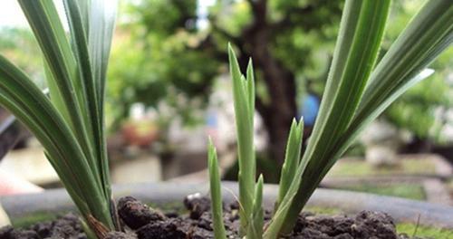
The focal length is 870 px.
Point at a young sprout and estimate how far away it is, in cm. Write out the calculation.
Position in the image: (290, 159)
Endpoints: (275, 210), (301, 119)
Apparent size = sqrt((301 - 275)^2 + (210 - 119)^2) = 95 px
Real size ≈ 3.4 cm
Depth = focal length * real size / apparent size = 870 * 3.4 / 95 = 31.1 cm
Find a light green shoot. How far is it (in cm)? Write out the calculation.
Position in the image: (245, 136)
Endpoints: (228, 45), (245, 232)
Apparent size = sqrt((245 - 228)^2 + (232 - 45)^2) = 188 px
Real size ≈ 6.7 cm
Depth = focal length * real size / apparent size = 870 * 6.7 / 188 = 31.0 cm
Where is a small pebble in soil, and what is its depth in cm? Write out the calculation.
Position in the image: (137, 213)
Endpoints: (118, 206), (164, 219)
Apparent size = sqrt((164 - 118)^2 + (219 - 206)^2) = 48 px
Real size ≈ 1.8 cm
Depth = focal length * real size / apparent size = 870 * 1.8 / 48 = 32.6 cm
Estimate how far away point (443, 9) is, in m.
0.271
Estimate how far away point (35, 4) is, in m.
0.276
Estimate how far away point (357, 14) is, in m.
0.275
